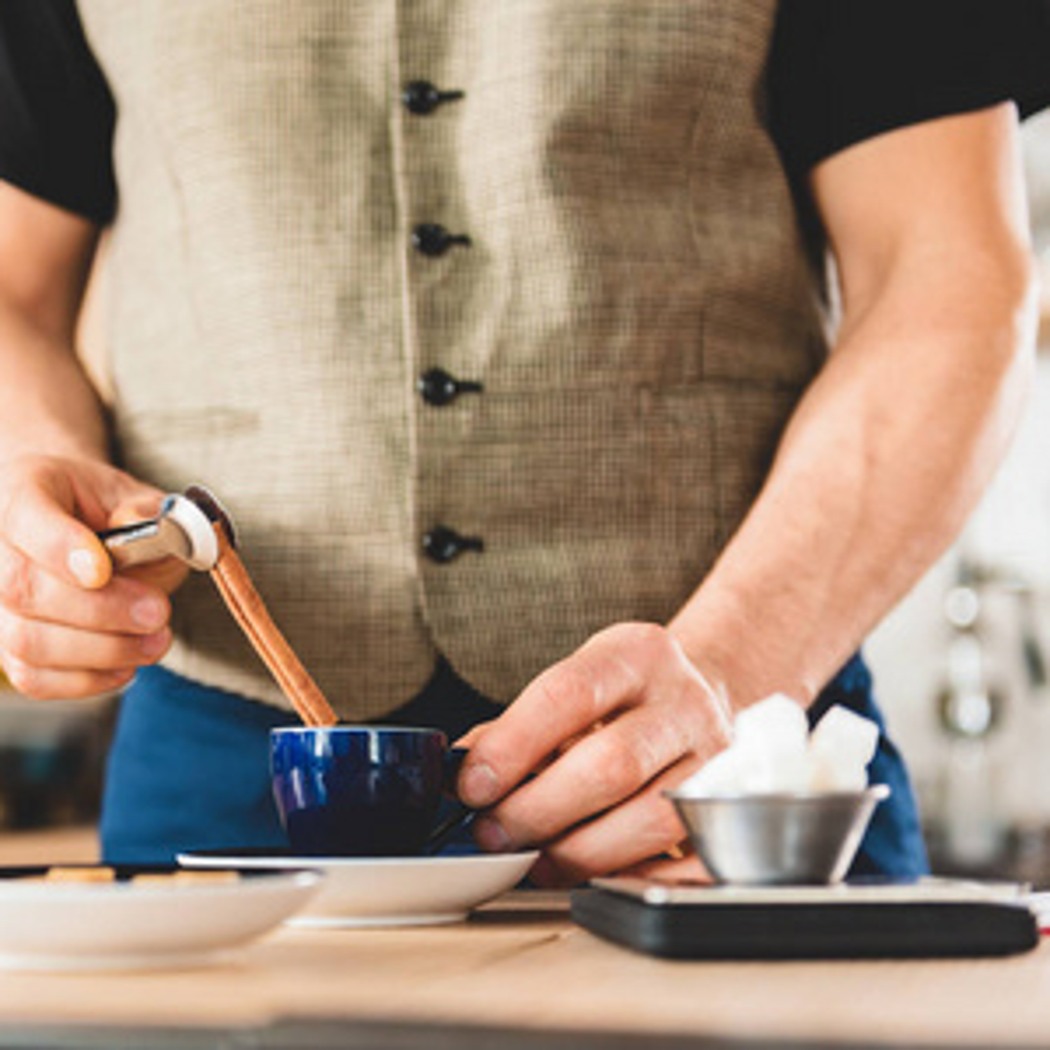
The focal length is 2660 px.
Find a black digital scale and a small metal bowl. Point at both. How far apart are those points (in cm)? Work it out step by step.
Black digital scale: pixel (813, 918), depth ≈ 90.1 cm
Small metal bowl: pixel (778, 834), depth ≈ 95.0 cm
Offset in the image plane ≈ 2.3 cm
Depth offset = 95.0 - 90.1 = 4.9 cm
Distance = sqrt(offset in the image plane^2 + depth offset^2) = sqrt(2.3^2 + 4.9^2) = 5.4 cm
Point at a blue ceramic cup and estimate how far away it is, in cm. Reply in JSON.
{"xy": [358, 789], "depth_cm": 105.3}
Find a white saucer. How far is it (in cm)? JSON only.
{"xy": [92, 915], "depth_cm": 85.6}
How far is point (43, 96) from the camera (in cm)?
150.4
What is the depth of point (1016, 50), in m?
1.360
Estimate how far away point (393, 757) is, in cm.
104.8
